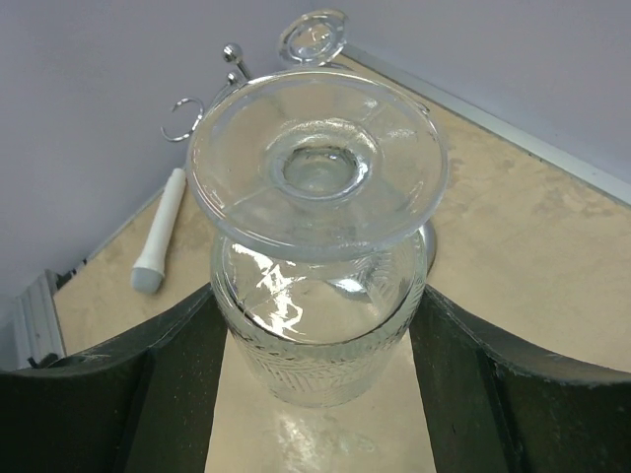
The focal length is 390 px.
1. Give me the range from the camera to the spot at pixel (429, 224). Roughly is fine. Say it as you would aloud.
Forty-eight centimetres
2. depth from camera for the spot at pixel (398, 197)
Roughly is fine. Say it as you would aloud.
Eight centimetres
3. Report the point-to-point distance between the spot at pixel (398, 197) and the spot at pixel (587, 377). Roughly is fine. Say it as you would aloud.
Five centimetres
4. Is the spot at pixel (592, 35) more than 82 centimetres from where the picture was taken?
No
5. What's the distance from my viewpoint to the spot at pixel (587, 377)? Roughly is fine. Say it as you would aloud.
Five centimetres
6. Out of the spot at pixel (415, 453) and the spot at pixel (218, 162), which is closer in?
The spot at pixel (218, 162)
